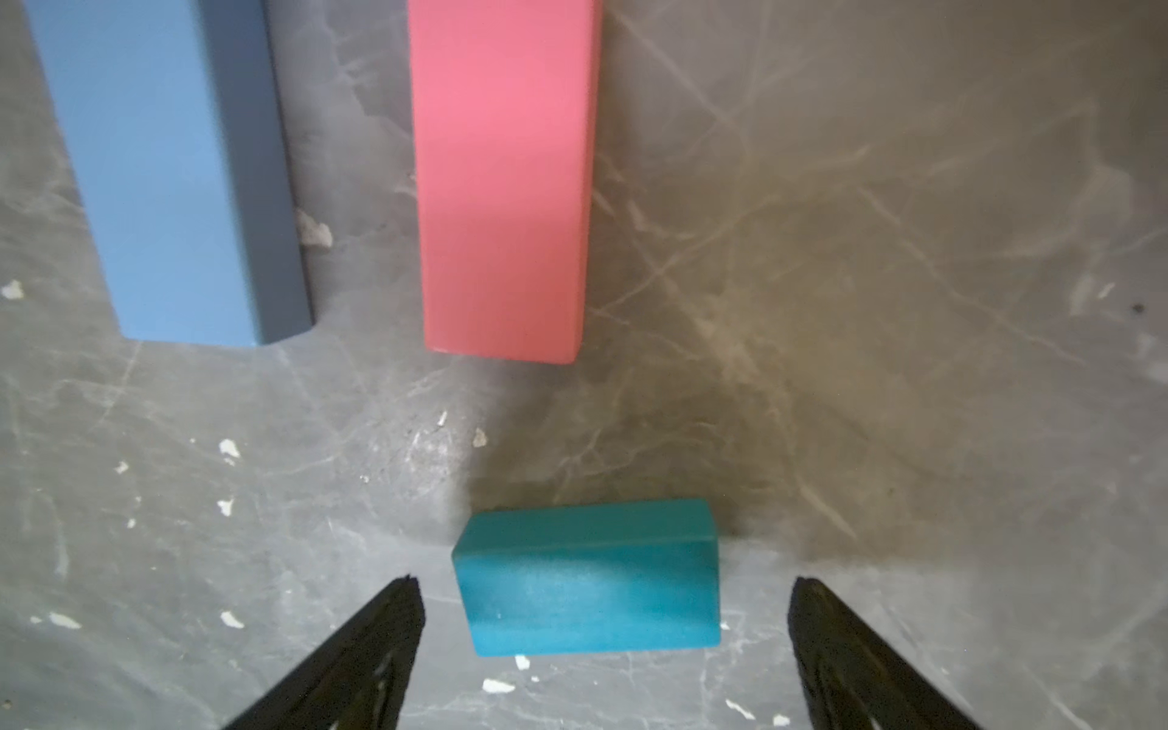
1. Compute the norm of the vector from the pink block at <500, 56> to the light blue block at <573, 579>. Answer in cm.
Looks like 9.4 cm.
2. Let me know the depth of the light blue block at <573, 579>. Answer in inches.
The camera is 3.6 in from the light blue block at <573, 579>.
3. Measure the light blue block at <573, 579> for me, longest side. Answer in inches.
2.3 in.
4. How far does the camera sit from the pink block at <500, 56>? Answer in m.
Approximately 0.065 m.
